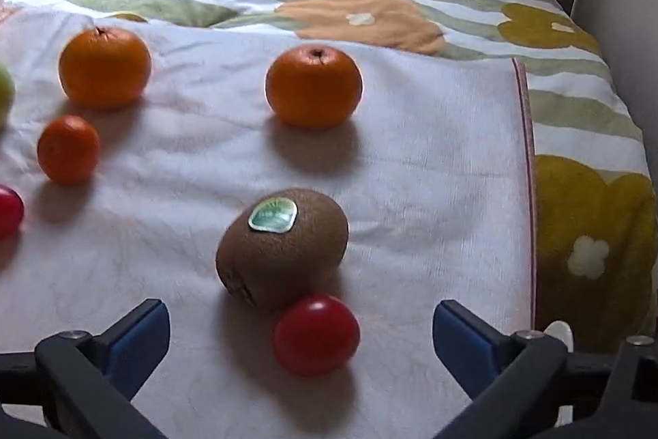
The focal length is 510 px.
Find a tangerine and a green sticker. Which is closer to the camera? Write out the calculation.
Tangerine: at (311, 86), depth ≈ 28.4 cm
Green sticker: at (274, 215), depth ≈ 20.5 cm
Compare the depths: 20.5 < 28.4
Answer: green sticker
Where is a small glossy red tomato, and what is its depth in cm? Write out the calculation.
Location: (316, 335)
Edges: (284, 368), (346, 306)
Span in the image = √((346 - 284)² + (368 - 306)²) = 88 px
Physical span ≈ 3.3 cm
Distance = focal length × physical span / span in the image = 510 × 3.3 / 88 = 19.1 cm
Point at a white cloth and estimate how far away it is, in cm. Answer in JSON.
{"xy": [429, 166], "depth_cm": 28.3}
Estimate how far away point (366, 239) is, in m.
0.243
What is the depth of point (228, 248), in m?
0.204
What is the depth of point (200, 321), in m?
0.205
